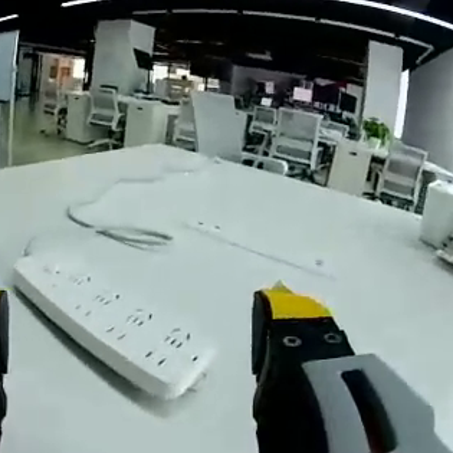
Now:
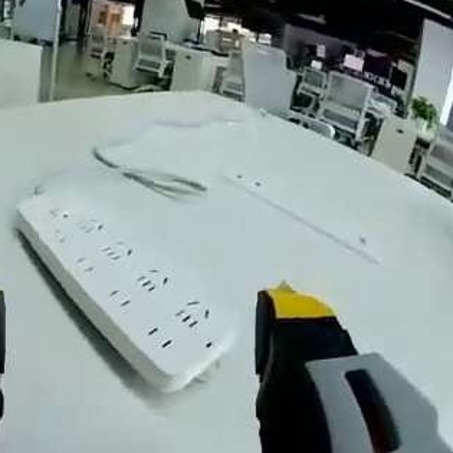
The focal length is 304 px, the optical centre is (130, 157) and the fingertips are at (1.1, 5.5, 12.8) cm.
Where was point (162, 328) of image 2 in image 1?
[156, 351]
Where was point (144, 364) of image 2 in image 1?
[144, 379]
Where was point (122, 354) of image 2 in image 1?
[123, 375]
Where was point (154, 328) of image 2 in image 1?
[149, 352]
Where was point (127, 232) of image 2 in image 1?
[111, 281]
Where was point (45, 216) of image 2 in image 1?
[40, 273]
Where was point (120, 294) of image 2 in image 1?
[115, 330]
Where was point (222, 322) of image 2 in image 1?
[202, 341]
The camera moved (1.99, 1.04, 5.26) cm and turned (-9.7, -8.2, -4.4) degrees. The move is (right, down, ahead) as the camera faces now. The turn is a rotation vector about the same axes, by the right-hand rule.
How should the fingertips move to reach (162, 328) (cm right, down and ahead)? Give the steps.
Match in image 1: (156, 351)
Lens distortion: too large to triangulate
Estimated depth ≈ 17.0 cm
Right of the camera ≈ 2.0 cm
Down from the camera ≈ 10.8 cm
From the fingertips = (right, down, depth) - fingertips = (2.0, 10.8, 17.0) - (1.1, 5.5, 12.8) = (0.9, 5.3, 4.2) cm
Would closing now pinch that exact spot? no
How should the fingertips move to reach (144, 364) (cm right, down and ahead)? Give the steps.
Match in image 1: (144, 379)
Lens distortion: too large to triangulate
Estimated depth ≈ 15.3 cm
Right of the camera ≈ 0.9 cm
Down from the camera ≈ 12.5 cm
From the fingertips = (right, down, depth) - fingertips = (0.9, 12.5, 15.3) - (1.1, 5.5, 12.8) = (-0.2, 7.0, 2.5) cm
Would closing now pinch that exact spot? no
